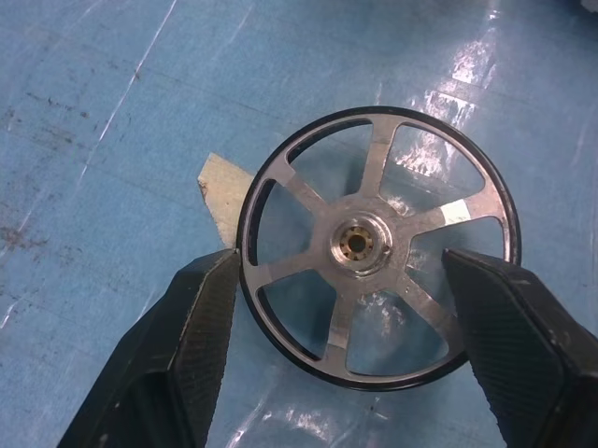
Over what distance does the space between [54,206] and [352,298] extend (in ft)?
0.425

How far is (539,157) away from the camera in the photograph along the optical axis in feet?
0.448

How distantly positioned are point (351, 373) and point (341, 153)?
0.259 feet

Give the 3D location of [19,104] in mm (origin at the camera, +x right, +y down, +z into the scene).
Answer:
(-123, -54, 158)

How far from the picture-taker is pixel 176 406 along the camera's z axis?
6.2 cm

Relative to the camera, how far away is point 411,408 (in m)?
0.129

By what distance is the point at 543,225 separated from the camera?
0.436ft

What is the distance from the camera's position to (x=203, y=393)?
73 millimetres

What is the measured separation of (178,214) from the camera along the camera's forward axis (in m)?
0.145

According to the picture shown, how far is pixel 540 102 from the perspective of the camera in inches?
5.49

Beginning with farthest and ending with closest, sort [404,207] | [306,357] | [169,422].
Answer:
[404,207] > [306,357] > [169,422]

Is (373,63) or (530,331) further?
(373,63)

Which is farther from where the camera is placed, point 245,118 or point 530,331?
point 245,118

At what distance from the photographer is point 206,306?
0.249 feet

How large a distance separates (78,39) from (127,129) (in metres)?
0.051

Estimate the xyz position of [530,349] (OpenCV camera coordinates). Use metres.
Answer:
(0.042, 0.022, 0.066)

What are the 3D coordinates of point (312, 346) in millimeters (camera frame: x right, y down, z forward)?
(4, 43, 131)

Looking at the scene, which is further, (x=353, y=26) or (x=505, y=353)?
(x=353, y=26)

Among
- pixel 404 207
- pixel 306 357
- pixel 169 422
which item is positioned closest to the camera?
pixel 169 422

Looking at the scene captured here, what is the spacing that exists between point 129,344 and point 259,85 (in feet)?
0.380

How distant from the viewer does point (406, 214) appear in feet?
0.445

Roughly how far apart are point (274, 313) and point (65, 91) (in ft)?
0.435
